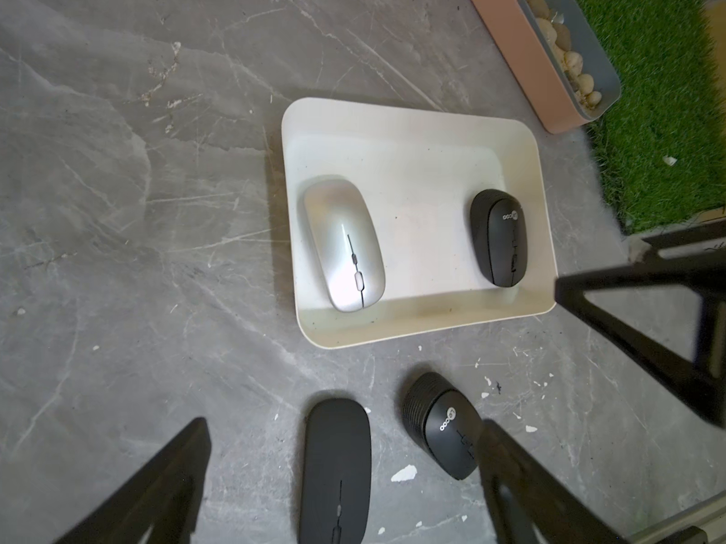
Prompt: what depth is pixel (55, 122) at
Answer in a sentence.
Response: From the viewpoint of this photo, pixel (55, 122) is 20.1 centimetres away.

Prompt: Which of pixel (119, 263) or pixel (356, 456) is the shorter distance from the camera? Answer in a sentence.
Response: In the depth comparison of pixel (119, 263) and pixel (356, 456), the closer one is pixel (119, 263).

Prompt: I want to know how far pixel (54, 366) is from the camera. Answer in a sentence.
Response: Looking through the camera, pixel (54, 366) is about 18.9 centimetres away.

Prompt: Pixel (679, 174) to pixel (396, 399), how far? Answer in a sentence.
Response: Going straight from pixel (679, 174) to pixel (396, 399) covers 53.8 centimetres.

